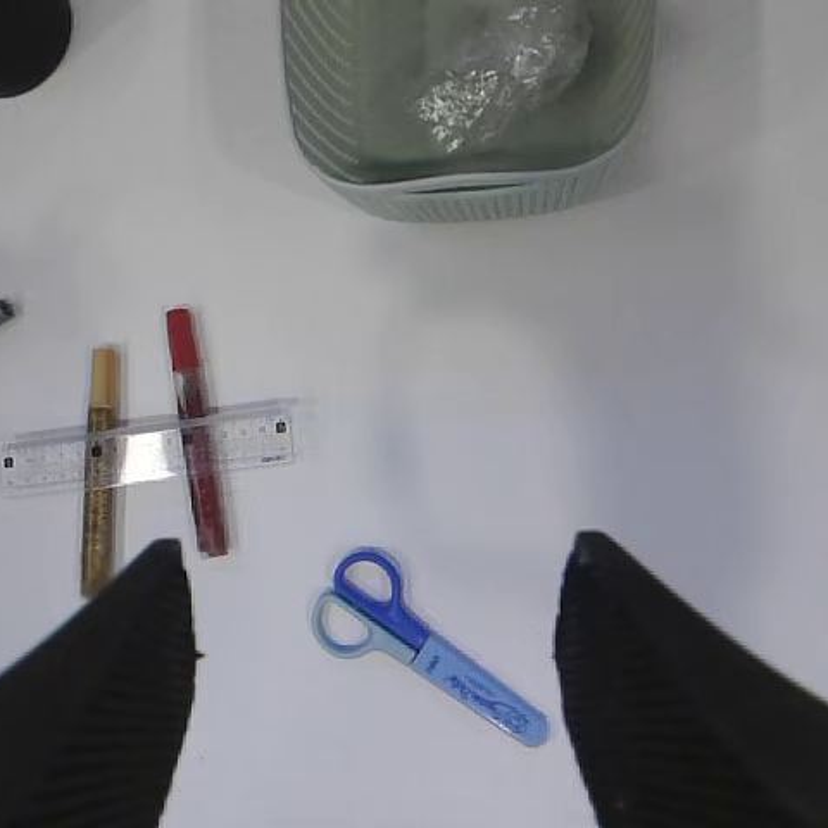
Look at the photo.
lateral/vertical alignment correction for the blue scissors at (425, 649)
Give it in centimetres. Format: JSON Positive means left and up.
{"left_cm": -3, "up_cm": -21}
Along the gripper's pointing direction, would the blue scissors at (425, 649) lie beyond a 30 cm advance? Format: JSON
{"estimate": false}
